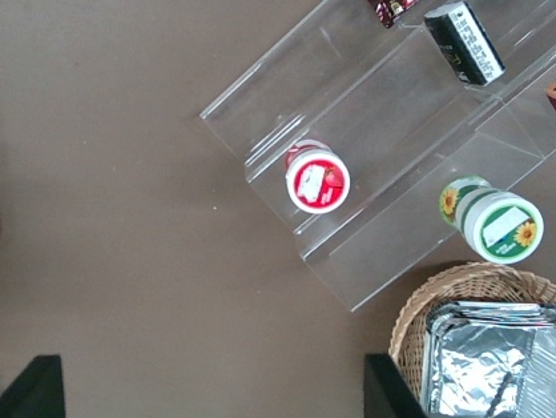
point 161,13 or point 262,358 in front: point 161,13
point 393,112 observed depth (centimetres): 59.0
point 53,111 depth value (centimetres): 57.4
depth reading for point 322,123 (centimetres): 58.5
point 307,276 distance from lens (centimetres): 64.6
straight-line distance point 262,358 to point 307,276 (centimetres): 12.4
